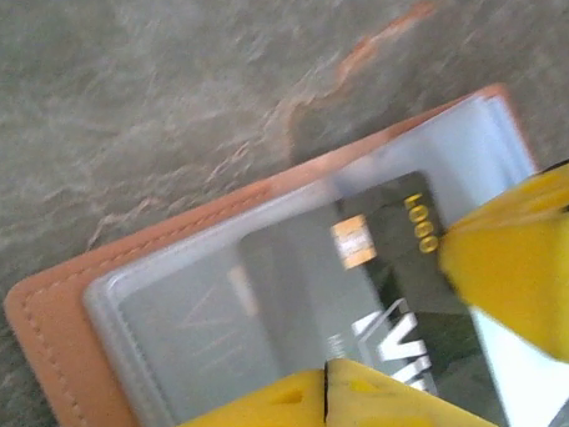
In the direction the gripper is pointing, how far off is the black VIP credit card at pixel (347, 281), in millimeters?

26 mm along the approach axis.

